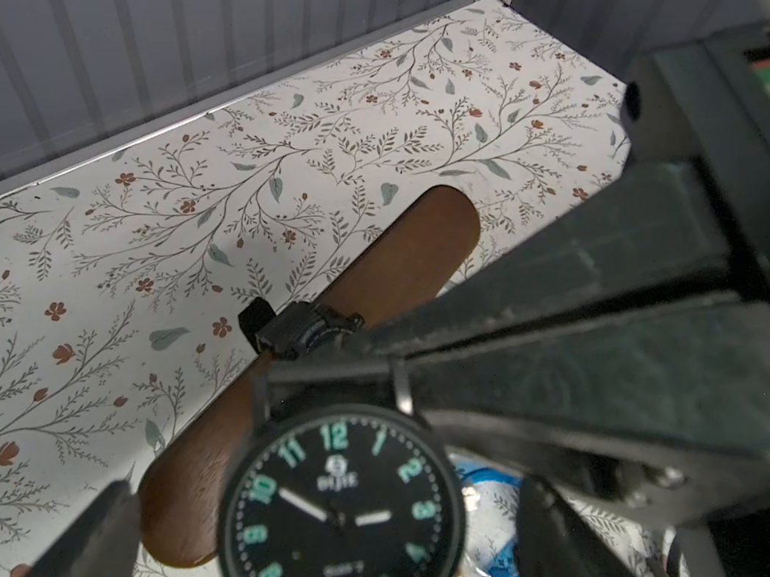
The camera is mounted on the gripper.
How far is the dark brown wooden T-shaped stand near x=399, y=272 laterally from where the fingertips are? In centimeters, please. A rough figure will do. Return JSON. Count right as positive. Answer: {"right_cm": 5}
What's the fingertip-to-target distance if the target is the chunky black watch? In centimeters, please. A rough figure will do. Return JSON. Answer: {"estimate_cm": 2}
